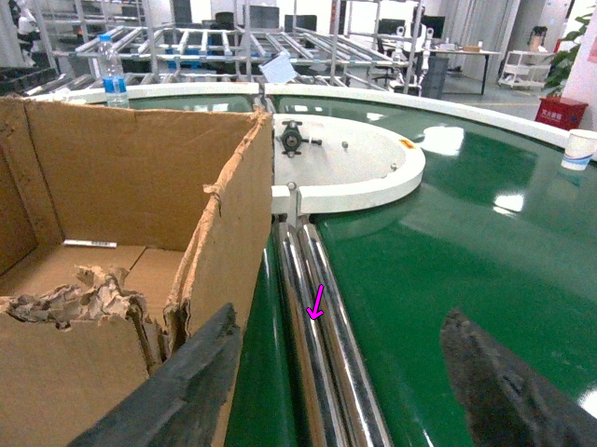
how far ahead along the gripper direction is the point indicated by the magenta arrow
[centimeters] around 24.4 centimetres
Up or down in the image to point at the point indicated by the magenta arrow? down
